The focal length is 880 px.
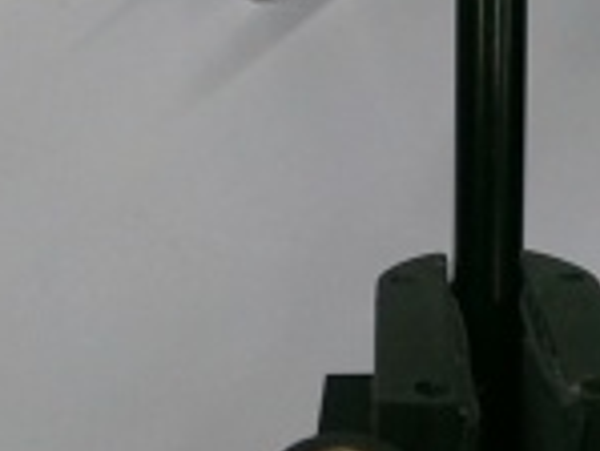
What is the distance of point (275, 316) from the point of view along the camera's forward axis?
225 millimetres

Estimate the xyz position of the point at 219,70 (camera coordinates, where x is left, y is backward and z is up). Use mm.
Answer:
(25, -295, 51)

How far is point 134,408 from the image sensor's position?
0.22 meters

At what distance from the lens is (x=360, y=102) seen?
0.27 meters

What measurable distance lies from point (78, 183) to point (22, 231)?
22mm

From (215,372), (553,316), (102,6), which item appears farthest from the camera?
(102,6)

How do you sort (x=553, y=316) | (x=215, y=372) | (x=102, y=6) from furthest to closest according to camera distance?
(x=102, y=6) → (x=215, y=372) → (x=553, y=316)

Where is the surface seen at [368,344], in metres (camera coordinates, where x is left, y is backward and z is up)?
(-0.017, -0.213, -0.029)

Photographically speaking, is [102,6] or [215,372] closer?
[215,372]

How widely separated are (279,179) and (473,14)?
0.18 m

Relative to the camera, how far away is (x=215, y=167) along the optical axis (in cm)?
26.6

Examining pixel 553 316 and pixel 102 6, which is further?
pixel 102 6

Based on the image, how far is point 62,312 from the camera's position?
0.24 metres

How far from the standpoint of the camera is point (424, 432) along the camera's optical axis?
0.223 ft

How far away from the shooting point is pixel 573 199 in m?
0.23

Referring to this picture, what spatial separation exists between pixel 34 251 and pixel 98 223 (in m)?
0.02

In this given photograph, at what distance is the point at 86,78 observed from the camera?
309mm

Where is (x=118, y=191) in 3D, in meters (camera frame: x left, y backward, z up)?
(0.053, -0.269, 0.010)

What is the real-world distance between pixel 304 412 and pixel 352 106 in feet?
0.34

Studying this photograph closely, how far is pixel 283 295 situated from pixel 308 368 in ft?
0.08

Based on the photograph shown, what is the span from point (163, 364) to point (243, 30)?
0.13 m

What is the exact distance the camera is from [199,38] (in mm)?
310
